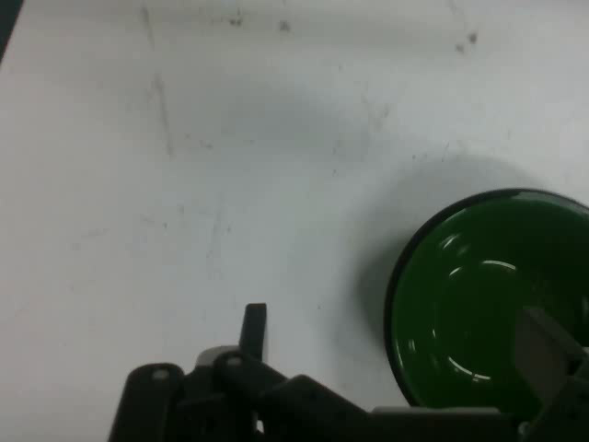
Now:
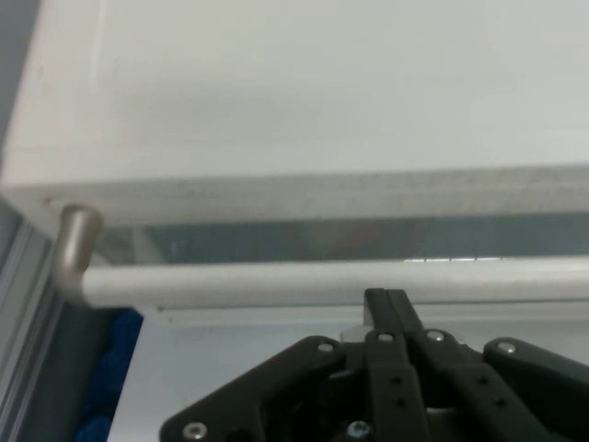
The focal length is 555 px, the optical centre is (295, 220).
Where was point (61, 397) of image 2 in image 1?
out of view
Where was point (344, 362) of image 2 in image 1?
on the gripper
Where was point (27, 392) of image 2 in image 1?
out of view
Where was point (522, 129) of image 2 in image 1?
out of view
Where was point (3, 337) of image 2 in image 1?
out of view
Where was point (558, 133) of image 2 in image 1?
out of view
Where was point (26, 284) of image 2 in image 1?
out of view
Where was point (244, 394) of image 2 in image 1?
on the gripper
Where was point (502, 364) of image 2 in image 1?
on the gripper
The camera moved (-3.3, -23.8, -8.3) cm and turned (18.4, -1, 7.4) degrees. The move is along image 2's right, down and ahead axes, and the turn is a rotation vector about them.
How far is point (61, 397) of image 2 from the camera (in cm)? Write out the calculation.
Match in image 1: out of view, so can't triangulate
Depth by eye ~ 76.9 cm
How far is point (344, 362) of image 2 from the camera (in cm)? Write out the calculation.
Match in image 1: it moves with the camera, so can't triangulate
Depth by eye ~ 13.2 cm
